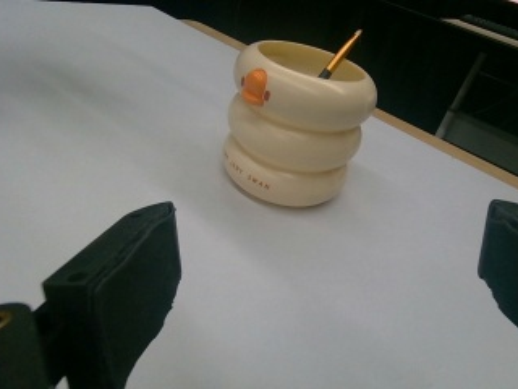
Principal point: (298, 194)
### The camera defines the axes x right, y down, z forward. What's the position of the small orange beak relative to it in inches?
-1.1, -2.5, 8.6

